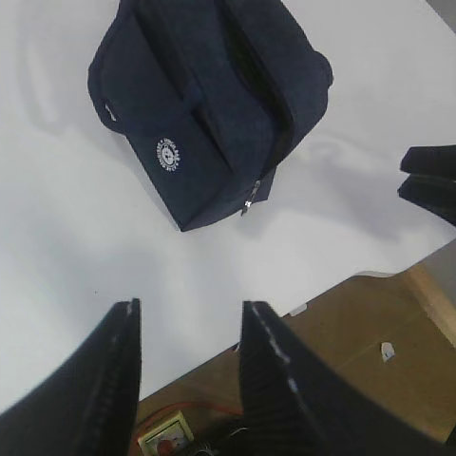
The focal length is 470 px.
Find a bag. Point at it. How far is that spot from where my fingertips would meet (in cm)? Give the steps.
Where the fingertips would meet: at (192, 335), depth ≈ 12.0 cm
Bag: at (214, 85), depth ≈ 37.9 cm
Ahead = object depth - fingertip depth = 37.9 - 12.0 = 25.9 cm
Right of the fingertips ≈ 2.3 cm
Down from the fingertips ≈ -13.4 cm
Distance = sqrt(ahead^2 + right^2 + down^2) = sqrt(25.9^2 + 2.3^2 + (-13.4)^2) = 29.3 cm
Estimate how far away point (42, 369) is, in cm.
42.8
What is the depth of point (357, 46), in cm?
72.2
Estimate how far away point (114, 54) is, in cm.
44.8
